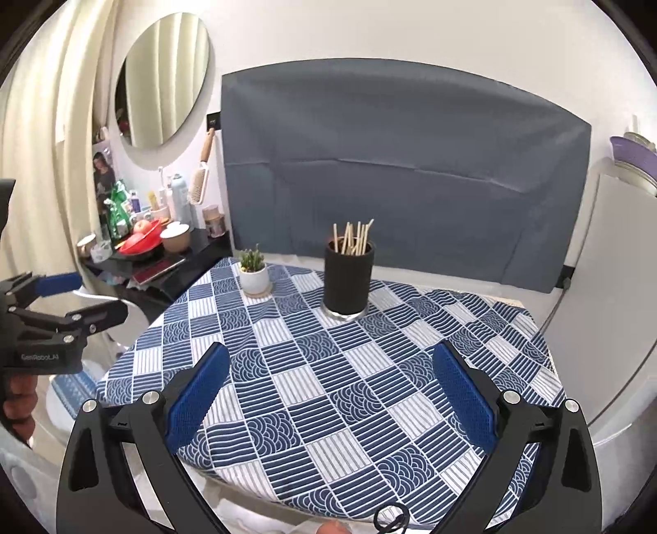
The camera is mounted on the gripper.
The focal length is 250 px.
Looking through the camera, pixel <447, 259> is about 27.7 in away.
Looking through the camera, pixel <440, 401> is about 14.9 in away.
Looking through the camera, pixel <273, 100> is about 23.0 in away.
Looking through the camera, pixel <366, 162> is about 24.6 in away.
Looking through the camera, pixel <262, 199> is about 29.7 in away.
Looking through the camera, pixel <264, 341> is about 19.9 in away.
